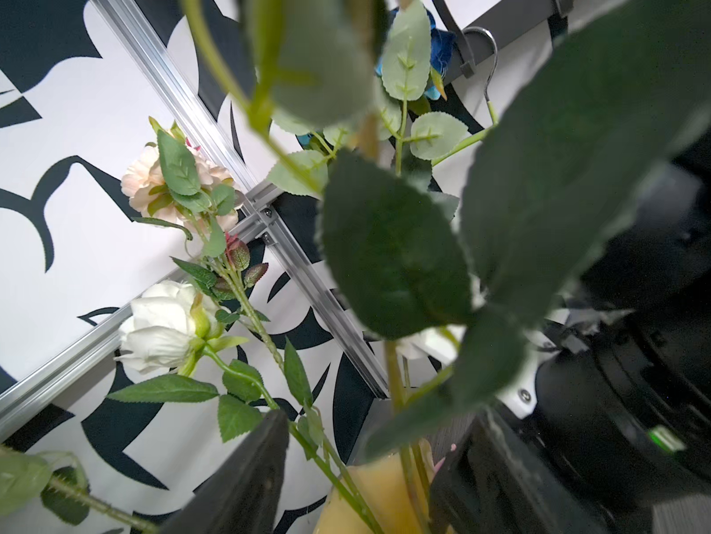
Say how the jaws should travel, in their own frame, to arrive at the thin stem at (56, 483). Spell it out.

Left seven inches, down four inches, forward one inch.

